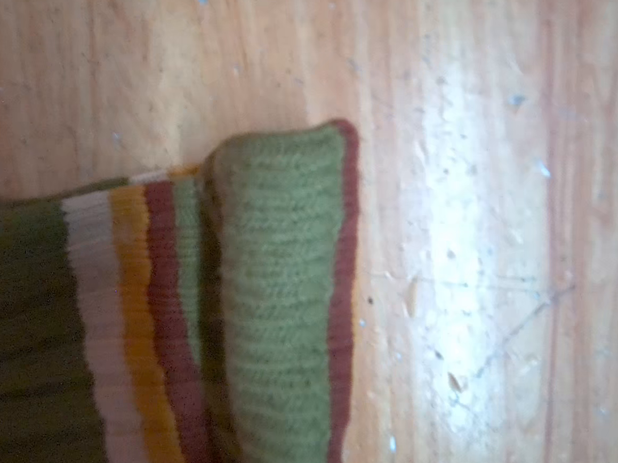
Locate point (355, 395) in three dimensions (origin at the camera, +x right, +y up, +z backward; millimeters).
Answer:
(13, -45, -105)

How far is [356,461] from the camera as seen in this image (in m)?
0.107

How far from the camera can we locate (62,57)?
0.092 m

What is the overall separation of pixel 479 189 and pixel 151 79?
0.093m

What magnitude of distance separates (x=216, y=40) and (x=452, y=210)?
0.077 meters

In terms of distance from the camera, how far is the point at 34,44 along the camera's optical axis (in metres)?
0.092

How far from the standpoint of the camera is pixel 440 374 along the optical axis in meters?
0.106

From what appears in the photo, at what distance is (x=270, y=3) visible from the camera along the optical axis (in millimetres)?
94

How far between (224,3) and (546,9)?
0.085 metres

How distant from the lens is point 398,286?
0.337 ft

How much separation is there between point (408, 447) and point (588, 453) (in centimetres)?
5.5

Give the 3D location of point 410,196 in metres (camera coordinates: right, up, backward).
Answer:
(0.028, 0.009, -0.101)

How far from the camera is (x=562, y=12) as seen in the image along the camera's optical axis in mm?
99

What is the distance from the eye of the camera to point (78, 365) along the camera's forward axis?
97 millimetres

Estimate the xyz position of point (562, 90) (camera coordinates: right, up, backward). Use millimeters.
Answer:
(68, 35, -101)

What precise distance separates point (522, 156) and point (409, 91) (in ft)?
0.116

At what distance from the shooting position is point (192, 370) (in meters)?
0.098

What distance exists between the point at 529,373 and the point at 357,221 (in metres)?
0.067
